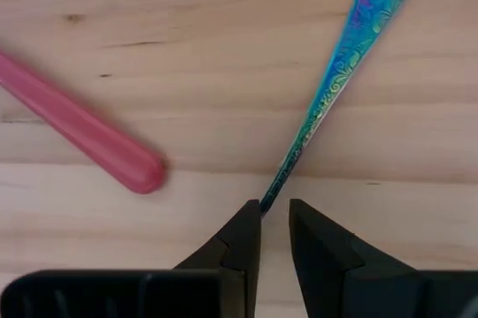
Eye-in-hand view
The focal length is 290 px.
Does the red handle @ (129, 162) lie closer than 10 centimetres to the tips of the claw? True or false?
true
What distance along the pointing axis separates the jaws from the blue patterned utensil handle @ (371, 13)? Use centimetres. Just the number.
2.1
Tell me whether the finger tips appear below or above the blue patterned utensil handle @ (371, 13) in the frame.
below
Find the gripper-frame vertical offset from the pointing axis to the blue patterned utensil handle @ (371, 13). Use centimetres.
up: 7.0
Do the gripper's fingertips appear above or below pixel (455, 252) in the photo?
above
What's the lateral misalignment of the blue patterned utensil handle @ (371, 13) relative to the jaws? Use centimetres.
right: 3.4
